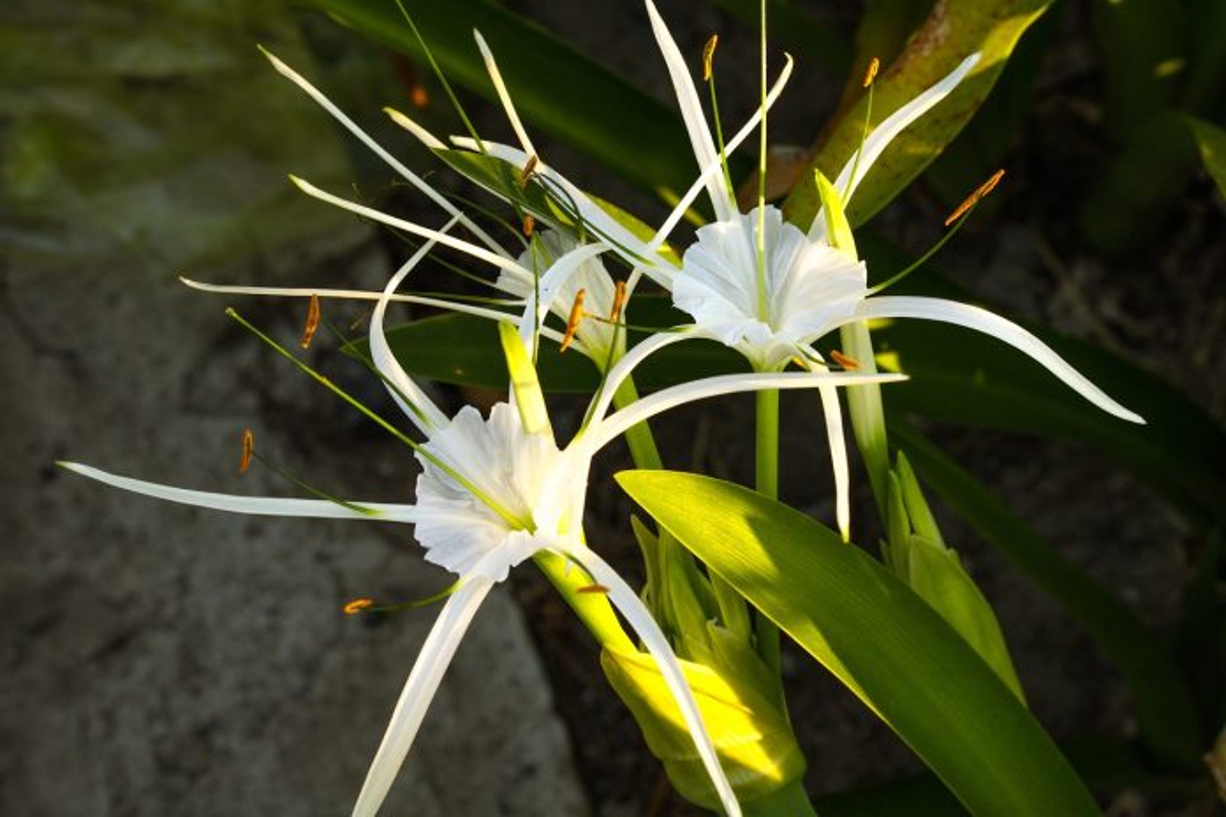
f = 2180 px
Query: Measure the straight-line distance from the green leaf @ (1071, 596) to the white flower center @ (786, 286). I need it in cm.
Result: 23.0
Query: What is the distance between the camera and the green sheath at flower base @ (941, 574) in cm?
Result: 49.9
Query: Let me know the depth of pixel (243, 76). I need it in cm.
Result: 85.7
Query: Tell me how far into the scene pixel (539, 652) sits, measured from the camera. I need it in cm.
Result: 82.1
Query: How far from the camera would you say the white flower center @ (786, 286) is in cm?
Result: 47.1
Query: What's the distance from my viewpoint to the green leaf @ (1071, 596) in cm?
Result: 66.0
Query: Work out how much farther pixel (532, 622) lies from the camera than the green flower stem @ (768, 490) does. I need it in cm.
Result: 34.3
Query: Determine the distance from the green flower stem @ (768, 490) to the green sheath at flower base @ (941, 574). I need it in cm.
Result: 4.6
